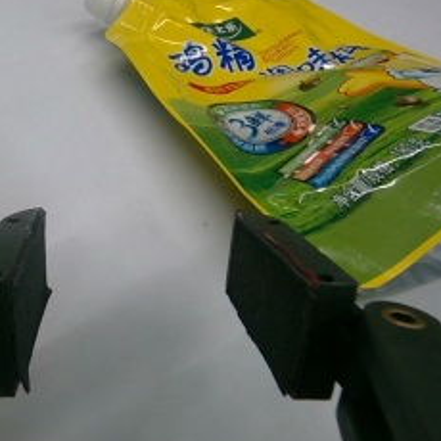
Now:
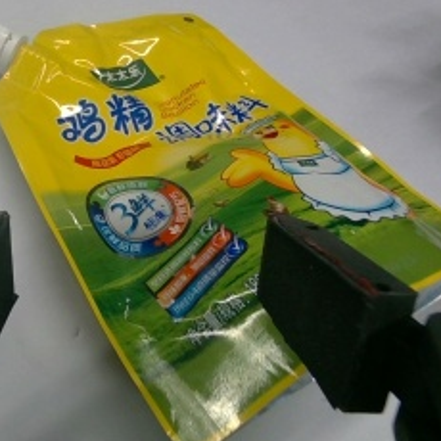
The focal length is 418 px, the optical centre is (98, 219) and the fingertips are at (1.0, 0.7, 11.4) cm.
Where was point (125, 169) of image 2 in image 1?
[235, 96]
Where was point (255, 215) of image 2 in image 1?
[385, 108]
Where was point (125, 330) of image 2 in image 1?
[267, 201]
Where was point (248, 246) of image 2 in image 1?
[385, 128]
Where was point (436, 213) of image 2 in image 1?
out of view
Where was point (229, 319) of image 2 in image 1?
[377, 182]
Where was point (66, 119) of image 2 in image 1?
[176, 56]
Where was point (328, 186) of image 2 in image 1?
out of view
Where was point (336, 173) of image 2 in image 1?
out of view
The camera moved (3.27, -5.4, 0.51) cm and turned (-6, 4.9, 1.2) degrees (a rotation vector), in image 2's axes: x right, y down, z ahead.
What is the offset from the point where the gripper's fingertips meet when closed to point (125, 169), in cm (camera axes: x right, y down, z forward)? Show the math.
In image 1: (235, 96)
Lens distortion: small
Without the rotation = (235, 96) rotated by (6, -4.9, -1.2) degrees = (198, 48)
Shift in y = 48 - 169 = -121 px
Pixels from centre = 48 - 219 = -171 px
Depth = (focal length * move down - pixels from centre * move ahead) / shift = (418 * (-5.4) - (-171) * 0.51) / (-121) = (-2257.2 - (-87.21)) / (-121) = -2169.99 / (-121) = 17.9 cm
Right of the camera = (x - centre x) * depth / focal length = (125 - 98) * 17.9 / 418 = 1.2 cm
Down from the camera = (y - centre y) * depth / focal length = (169 - 219) * 17.9 / 418 = -2.1 cm
From the fingertips = (right, down, depth) - fingertips = (1.2, -2.1, 17.9) - (1.0, 0.7, 11.4) = (0.2, -2.8, 6.5) cm
Would the fingertips close on that exact spot? no
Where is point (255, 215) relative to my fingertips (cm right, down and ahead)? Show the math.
In image 1: (385, 108)
Lens distortion: small
Without the rotation = (385, 108) rotated by (6, -4.9, -1.2) degrees = (341, 61)
Shift in y = 61 - 215 = -154 px
Pixels from centre = 61 - 219 = -158 px
Depth = (focal length * move down - pixels from centre * move ahead) / shift = (418 * (-5.4) - (-158) * 0.51) / (-154) = (-2257.2 - (-80.58)) / (-154) = -2176.62 / (-154) = 14.1 cm
Right of the camera = (x - centre x) * depth / focal length = (255 - 98) * 14.1 / 418 = 5.3 cm
Down from the camera = (y - centre y) * depth / focal length = (215 - 219) * 14.1 / 418 = -0.1 cm
From the fingertips = (right, down, depth) - fingertips = (5.3, -0.1, 14.1) - (1.0, 0.7, 11.4) = (4.3, -0.8, 2.7) cm
Would the fingertips close on that exact spot? no
